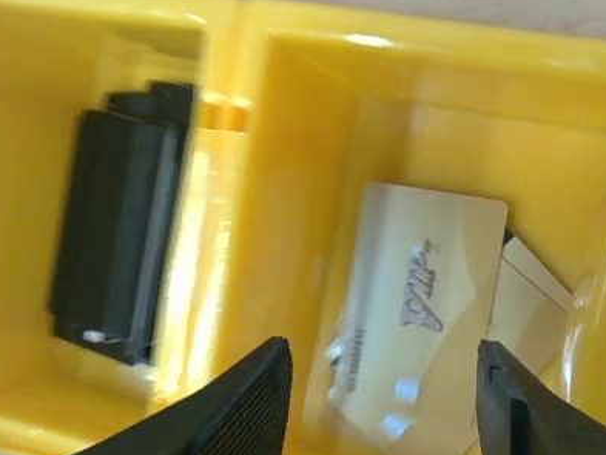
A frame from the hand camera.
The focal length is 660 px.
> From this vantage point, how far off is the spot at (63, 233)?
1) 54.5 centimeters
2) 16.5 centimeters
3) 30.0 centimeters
3
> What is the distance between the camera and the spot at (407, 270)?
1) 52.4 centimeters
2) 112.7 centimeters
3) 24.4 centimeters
3
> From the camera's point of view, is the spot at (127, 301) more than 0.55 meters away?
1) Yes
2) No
2
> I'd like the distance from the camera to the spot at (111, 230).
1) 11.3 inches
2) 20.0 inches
1
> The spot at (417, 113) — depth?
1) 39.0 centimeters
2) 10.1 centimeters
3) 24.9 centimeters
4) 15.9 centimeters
3
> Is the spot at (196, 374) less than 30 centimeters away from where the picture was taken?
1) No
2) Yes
2
